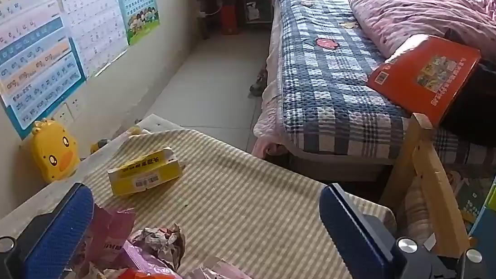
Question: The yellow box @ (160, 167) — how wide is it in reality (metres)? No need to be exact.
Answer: 0.05

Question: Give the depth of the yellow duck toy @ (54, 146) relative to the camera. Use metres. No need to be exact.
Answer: 0.80

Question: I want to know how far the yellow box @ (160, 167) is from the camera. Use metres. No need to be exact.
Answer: 0.45

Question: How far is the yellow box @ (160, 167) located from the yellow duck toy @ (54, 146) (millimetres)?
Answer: 548

